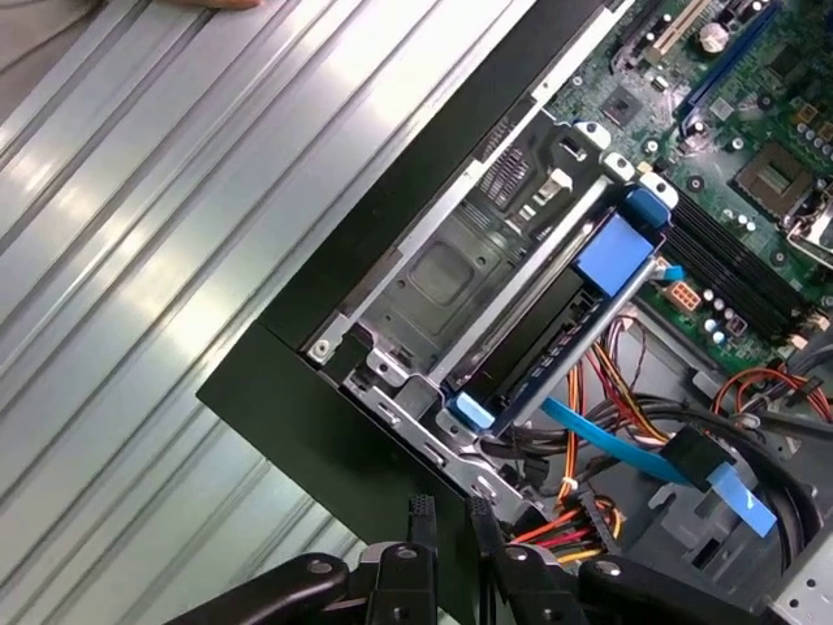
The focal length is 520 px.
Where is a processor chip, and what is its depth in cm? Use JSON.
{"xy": [773, 179], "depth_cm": 34.6}
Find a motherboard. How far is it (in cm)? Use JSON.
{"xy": [710, 91], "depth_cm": 34.4}
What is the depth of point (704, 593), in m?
0.099
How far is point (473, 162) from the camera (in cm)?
19.2
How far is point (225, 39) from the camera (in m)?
0.358
